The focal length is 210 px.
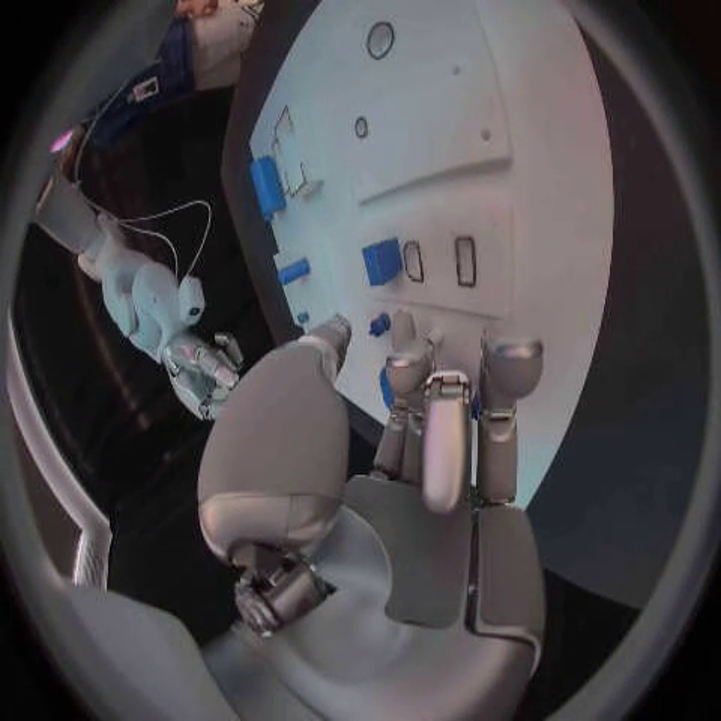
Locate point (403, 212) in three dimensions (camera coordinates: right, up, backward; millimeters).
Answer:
(26, 78, -121)

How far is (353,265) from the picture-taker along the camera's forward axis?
7.28 inches

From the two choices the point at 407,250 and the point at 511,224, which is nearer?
the point at 511,224

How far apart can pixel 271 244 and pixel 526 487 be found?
1.517ft

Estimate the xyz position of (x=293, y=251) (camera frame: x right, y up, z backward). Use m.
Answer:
(-0.098, 0.121, -0.262)

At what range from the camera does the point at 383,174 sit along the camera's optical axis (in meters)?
0.113

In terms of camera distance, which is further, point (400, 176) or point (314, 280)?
point (314, 280)

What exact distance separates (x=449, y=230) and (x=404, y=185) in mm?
40

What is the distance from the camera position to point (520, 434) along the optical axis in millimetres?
127

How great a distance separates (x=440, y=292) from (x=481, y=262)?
1.30 inches

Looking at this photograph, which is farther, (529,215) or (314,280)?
(314,280)

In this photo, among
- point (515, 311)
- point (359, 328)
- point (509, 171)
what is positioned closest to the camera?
point (509, 171)

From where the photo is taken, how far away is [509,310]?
98 mm

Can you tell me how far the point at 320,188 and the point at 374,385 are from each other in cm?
19.8

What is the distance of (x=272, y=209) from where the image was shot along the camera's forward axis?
0.714 ft

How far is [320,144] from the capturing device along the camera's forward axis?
135mm

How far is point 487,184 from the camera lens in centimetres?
7.9

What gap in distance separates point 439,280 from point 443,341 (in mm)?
43

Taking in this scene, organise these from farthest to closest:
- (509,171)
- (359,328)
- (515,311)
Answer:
(359,328) → (515,311) → (509,171)

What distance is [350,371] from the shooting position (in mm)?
306

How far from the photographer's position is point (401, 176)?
0.105m

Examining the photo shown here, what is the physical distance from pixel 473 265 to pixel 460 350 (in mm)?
57

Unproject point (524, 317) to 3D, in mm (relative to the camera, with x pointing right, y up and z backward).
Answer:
(92, 19, -95)
